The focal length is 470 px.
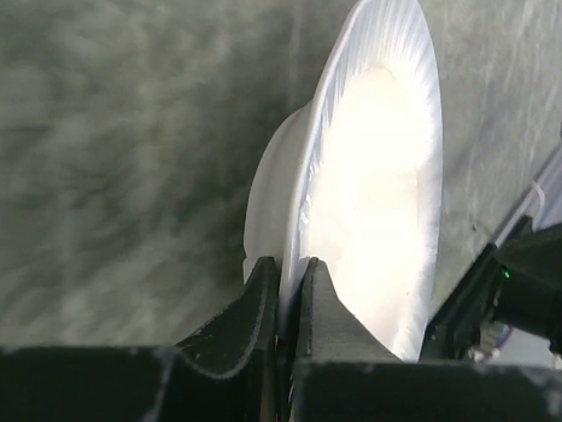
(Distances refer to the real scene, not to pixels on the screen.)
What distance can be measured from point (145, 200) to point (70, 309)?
4.4 cm

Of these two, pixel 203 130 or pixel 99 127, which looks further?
pixel 203 130

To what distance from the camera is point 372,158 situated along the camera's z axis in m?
0.23

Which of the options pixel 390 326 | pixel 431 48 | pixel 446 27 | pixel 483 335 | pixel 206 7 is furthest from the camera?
pixel 483 335

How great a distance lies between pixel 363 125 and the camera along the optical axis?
21.3 centimetres

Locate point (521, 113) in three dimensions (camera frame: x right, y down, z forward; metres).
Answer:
(0.238, -0.096, 0.449)

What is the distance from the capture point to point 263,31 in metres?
0.20

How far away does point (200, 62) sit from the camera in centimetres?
17.9

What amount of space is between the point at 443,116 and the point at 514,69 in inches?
5.58

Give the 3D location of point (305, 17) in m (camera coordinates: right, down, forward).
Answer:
(0.011, -0.087, 0.213)

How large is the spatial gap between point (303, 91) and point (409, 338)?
14.8cm

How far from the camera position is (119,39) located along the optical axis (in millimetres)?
156

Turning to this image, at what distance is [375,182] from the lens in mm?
237

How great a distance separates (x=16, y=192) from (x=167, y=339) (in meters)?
0.08

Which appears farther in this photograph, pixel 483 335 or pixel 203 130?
pixel 483 335

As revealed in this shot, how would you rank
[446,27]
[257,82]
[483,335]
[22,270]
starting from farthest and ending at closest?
[483,335] > [446,27] > [257,82] > [22,270]

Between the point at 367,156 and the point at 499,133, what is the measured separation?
0.825 feet

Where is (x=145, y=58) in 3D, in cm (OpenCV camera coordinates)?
(-4.6, -5.2, 16.3)

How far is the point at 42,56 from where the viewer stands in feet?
0.47

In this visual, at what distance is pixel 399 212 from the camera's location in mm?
254

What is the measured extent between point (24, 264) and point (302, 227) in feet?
0.29

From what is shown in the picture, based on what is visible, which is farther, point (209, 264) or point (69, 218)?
point (209, 264)

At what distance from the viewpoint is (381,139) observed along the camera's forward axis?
0.745 ft
